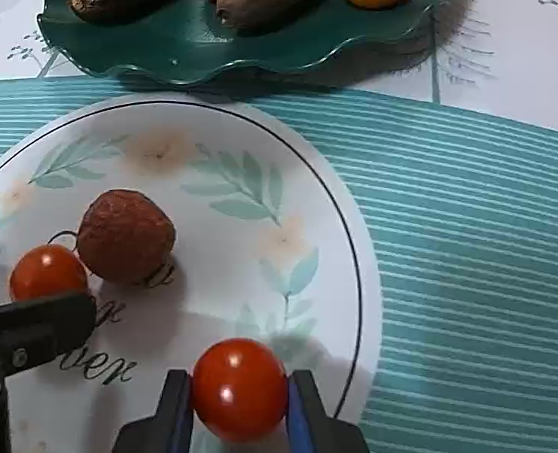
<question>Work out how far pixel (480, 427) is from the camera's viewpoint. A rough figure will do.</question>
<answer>0.12 m</answer>
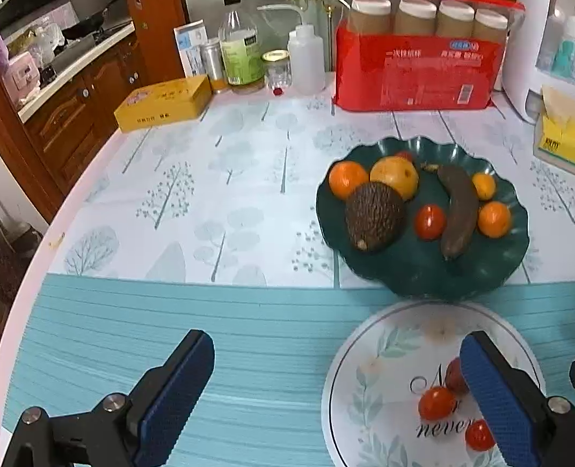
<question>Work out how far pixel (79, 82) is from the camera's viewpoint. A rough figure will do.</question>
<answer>1.21 m</answer>
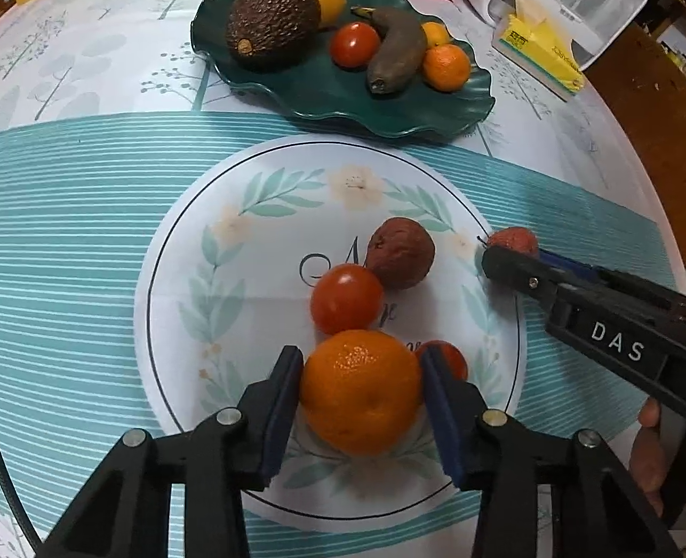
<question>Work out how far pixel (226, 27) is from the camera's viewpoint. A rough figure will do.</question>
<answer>0.15 m</answer>
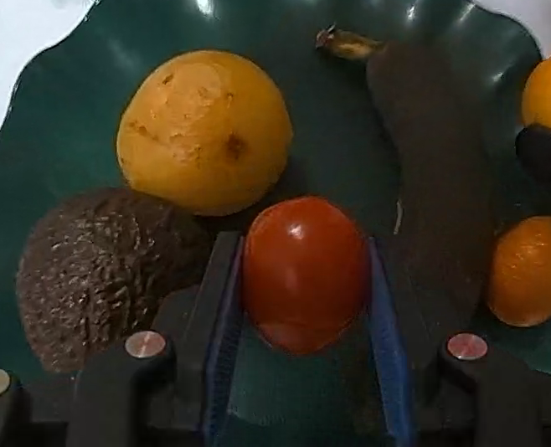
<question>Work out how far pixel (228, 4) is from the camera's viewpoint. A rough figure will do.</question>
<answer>0.20 m</answer>
